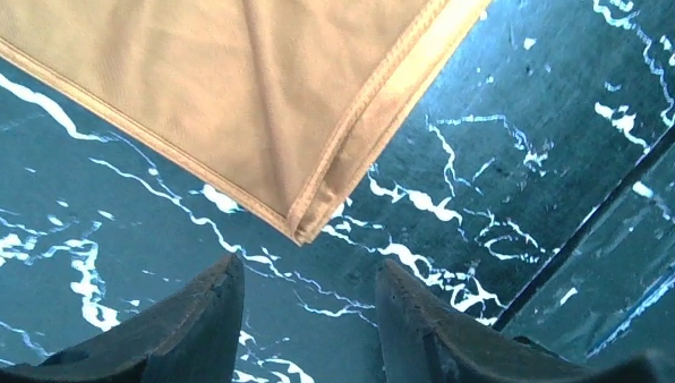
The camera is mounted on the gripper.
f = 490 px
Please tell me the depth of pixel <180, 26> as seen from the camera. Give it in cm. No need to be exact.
Approximately 23 cm
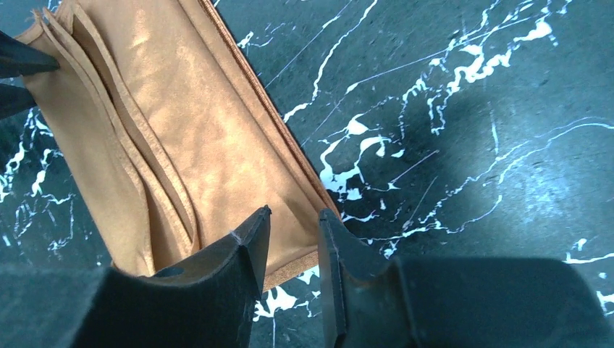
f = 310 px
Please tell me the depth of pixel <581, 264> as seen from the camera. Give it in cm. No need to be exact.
Approximately 13 cm
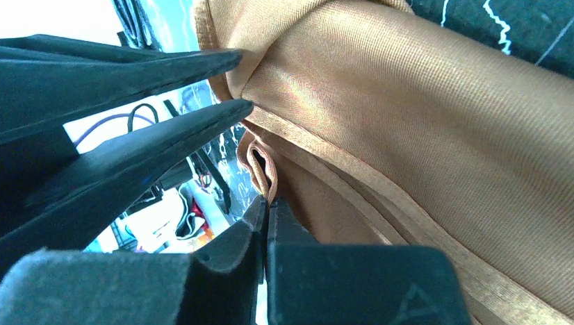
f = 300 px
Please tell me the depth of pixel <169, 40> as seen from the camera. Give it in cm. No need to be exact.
Approximately 30 cm
